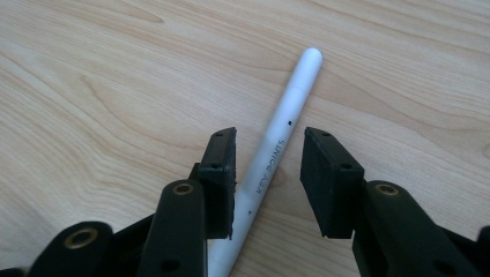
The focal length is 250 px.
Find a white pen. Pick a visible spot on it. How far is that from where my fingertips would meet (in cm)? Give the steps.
Where the fingertips would meet: at (264, 152), depth ~ 11.2 cm
White pen: at (223, 251), depth ~ 10.9 cm
Ahead = object depth - fingertip depth = 10.9 - 11.2 = -0.3 cm
Right of the fingertips ~ -1.8 cm
Down from the fingertips ~ 4.3 cm
Straight-line distance = sqrt(ahead**2 + right**2 + down**2) = sqrt((-0.3)**2 + (-1.8)**2 + 4.3**2) = 4.7 cm
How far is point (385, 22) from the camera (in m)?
0.15
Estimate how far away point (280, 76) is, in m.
0.15
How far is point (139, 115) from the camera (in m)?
0.14
